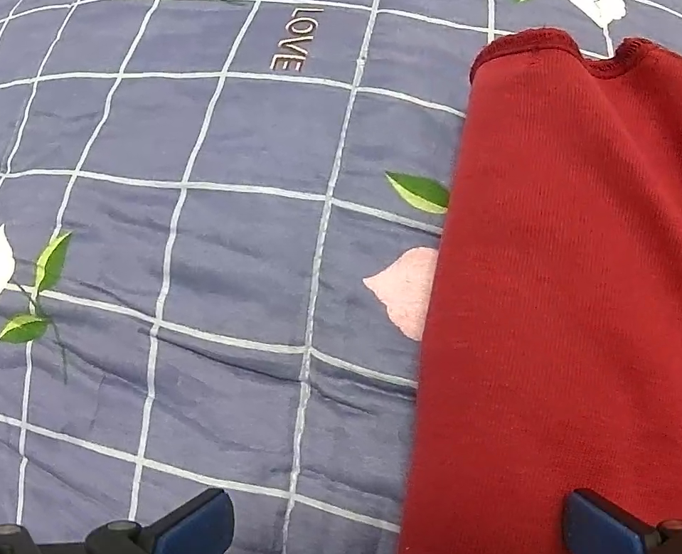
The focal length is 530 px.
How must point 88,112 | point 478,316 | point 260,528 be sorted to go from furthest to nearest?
point 88,112 → point 260,528 → point 478,316

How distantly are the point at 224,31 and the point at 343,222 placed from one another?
14.9 cm

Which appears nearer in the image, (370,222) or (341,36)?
(370,222)

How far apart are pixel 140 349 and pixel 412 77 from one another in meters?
0.191

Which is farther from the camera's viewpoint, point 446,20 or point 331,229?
point 446,20

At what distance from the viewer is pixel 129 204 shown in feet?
0.822

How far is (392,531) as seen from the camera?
0.200 metres

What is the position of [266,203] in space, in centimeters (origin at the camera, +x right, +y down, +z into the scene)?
(-3.5, -3.4, 24.4)

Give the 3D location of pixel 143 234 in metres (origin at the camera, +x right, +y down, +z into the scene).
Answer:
(-0.096, -0.023, 0.245)

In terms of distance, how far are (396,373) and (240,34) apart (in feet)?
0.694

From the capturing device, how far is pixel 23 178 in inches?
10.54

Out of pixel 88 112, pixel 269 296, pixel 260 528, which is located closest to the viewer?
pixel 260 528

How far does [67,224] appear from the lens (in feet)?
0.823

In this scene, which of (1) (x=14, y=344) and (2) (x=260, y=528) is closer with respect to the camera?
(2) (x=260, y=528)

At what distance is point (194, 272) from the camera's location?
23.7cm

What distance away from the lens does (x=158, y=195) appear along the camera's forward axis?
0.250 metres

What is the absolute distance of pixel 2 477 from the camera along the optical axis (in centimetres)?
21.7

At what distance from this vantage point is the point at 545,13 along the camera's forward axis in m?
0.274

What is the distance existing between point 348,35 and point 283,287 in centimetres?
15.1

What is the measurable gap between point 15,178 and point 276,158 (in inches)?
6.40

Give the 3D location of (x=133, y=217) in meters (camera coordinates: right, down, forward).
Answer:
(-0.103, -0.032, 0.248)

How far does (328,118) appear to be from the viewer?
25.8 cm
